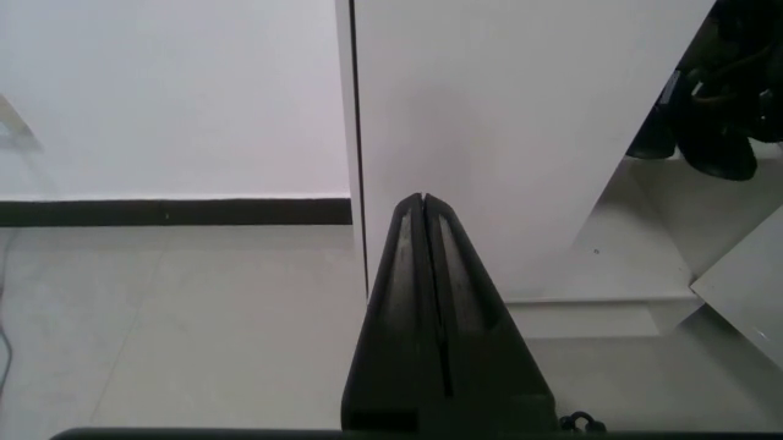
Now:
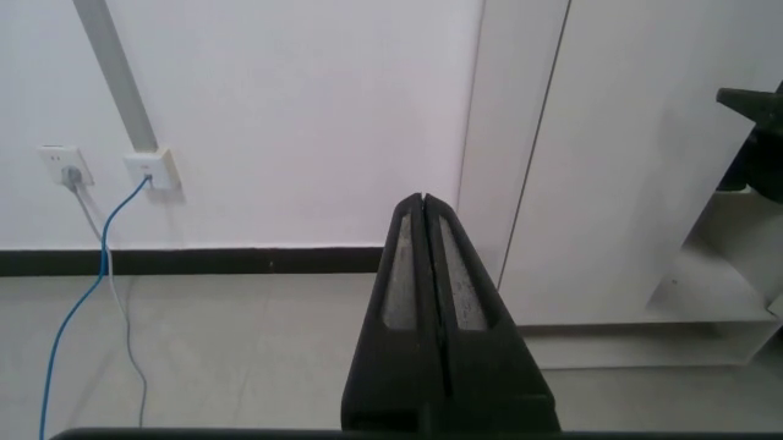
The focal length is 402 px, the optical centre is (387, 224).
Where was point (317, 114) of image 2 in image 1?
[162, 40]
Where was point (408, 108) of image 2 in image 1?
[277, 31]
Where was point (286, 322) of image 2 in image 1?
[174, 284]
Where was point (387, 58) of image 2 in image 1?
out of view
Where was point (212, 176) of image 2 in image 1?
[59, 118]
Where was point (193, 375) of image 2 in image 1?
[64, 342]
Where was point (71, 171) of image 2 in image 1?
out of view
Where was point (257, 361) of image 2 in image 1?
[134, 327]
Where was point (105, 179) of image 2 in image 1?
out of view
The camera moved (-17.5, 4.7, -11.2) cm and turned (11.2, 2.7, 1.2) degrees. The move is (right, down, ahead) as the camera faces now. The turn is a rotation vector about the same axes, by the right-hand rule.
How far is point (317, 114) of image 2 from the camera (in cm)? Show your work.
In image 1: (162, 40)
Lens distortion: small
Corrected for the turn = (162, 40) rotated by (-11.2, -2.7, -1.2) degrees = (149, 129)
Disparity in x = 149 - 317 = -168 px
Pixels from centre = 149 - 387 = -238 px
Depth = (focal length × move right - pixels from centre × move ahead) / disparity = (402 × (-17.5) - (-238) × (-11.2)) / (-168) = (-7035 - 2665.6) / (-168) = -9700.6 / (-168) = 57.7 cm
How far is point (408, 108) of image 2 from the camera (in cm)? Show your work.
In image 1: (277, 31)
Lens distortion: small
Corrected for the turn = (277, 31) rotated by (-11.2, -2.7, -1.2) degrees = (262, 121)
Disparity in x = 262 - 408 = -146 px
Pixels from centre = 262 - 387 = -125 px
Depth = (focal length × move right - pixels from centre × move ahead) / disparity = (402 × (-17.5) - (-125) × (-11.2)) / (-146) = (-7035 - 1400) / (-146) = -8435 / (-146) = 57.8 cm
